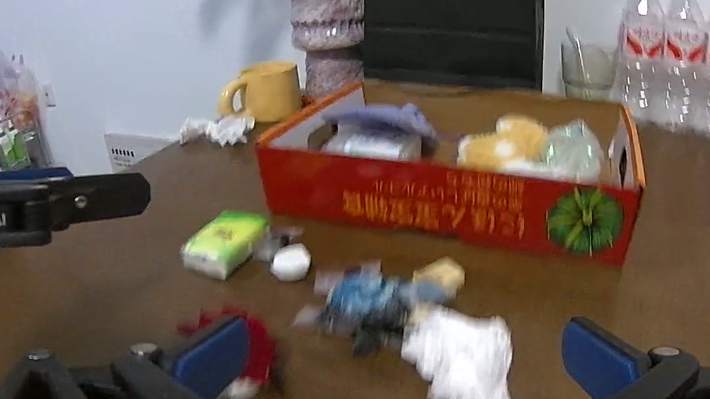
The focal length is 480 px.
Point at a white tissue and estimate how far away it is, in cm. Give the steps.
Pixel: (461, 354)
Edge pixels: (422, 376), (510, 364)
Apparent span = sqrt((510 - 422)^2 + (376 - 364)^2) = 89 px
True span ≈ 4.7 cm
Distance from the camera = focal length * true span / apparent span = 480 * 4.7 / 89 = 25.3 cm
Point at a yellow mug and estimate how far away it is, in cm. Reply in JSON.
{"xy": [270, 88], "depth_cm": 67.8}
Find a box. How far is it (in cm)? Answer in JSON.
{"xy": [432, 196], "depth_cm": 37.5}
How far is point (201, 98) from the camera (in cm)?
103.1
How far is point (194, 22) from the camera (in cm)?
94.2
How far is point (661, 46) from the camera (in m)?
0.574
